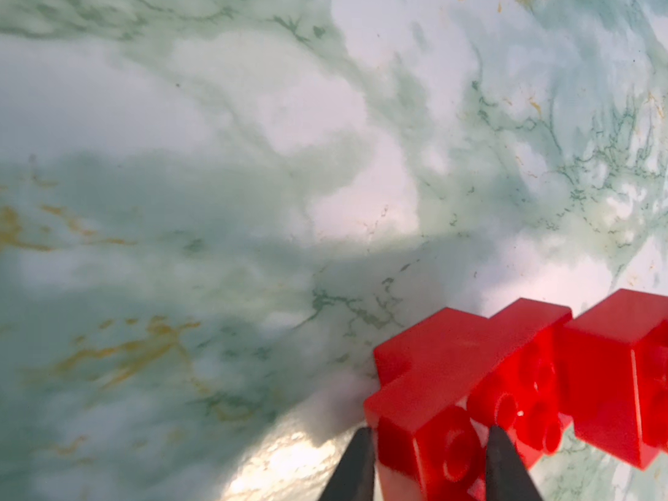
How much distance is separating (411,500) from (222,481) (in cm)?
4.5

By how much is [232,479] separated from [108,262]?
0.06 m

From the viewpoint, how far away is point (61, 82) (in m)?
0.09

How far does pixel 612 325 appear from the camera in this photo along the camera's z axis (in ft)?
0.32

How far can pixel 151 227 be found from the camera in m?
0.10

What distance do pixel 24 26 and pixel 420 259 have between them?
104mm

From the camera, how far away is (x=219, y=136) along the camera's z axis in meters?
0.10

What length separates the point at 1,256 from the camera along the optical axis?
8.7 cm

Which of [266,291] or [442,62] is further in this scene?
[442,62]

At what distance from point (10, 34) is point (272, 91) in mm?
47

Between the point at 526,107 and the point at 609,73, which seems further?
the point at 609,73

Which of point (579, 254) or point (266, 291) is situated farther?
point (579, 254)

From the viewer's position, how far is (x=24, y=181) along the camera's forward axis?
3.43 inches

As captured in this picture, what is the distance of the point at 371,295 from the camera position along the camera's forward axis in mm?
124

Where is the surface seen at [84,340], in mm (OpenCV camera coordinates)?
(-46, 16, 93)

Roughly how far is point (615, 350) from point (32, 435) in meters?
0.12

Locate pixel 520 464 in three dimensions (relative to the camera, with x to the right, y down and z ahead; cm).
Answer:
(3.7, 4.0, 7.8)

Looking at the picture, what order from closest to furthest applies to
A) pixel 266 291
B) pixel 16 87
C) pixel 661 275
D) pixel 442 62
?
pixel 16 87 < pixel 266 291 < pixel 442 62 < pixel 661 275

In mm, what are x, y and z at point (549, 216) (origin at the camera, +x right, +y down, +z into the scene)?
(94, -14, 164)

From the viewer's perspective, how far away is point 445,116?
133mm

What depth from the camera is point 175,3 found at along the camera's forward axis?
0.10m

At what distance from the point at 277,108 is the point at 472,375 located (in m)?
0.08

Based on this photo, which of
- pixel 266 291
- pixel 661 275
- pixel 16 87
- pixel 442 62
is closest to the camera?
pixel 16 87
